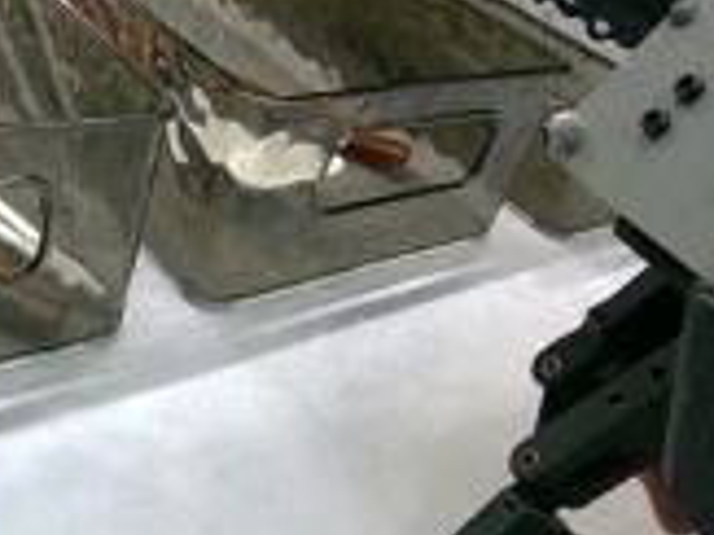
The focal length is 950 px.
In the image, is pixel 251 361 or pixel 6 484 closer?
pixel 6 484

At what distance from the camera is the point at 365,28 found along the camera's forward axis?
43.9cm

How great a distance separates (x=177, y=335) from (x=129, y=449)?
0.05 meters

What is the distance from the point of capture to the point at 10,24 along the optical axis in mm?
299

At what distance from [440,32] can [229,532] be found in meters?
0.25

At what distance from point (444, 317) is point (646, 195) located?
17.7cm

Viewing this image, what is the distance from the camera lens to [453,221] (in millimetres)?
371

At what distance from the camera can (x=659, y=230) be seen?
0.549 ft

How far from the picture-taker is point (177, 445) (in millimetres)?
253

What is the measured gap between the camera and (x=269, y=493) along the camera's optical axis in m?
0.25

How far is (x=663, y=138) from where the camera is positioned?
0.17m

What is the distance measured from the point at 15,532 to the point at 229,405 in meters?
0.08

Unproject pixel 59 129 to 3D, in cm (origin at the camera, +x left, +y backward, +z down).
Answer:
(7.0, -21.7, -3.2)

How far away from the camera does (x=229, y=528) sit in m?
0.24

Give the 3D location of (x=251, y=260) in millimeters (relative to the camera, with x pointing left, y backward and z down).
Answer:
(34, -302, -2)

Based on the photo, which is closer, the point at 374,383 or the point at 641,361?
the point at 641,361

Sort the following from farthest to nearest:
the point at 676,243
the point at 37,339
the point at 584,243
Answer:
the point at 584,243 → the point at 37,339 → the point at 676,243

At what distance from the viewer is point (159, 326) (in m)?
0.29

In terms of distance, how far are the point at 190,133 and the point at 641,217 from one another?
6.00 inches

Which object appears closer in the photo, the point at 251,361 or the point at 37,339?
the point at 37,339

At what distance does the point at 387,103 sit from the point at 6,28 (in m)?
0.13

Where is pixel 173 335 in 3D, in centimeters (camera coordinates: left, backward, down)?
(5.7, -28.9, 2.1)

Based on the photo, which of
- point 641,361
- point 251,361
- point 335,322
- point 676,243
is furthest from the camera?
point 335,322
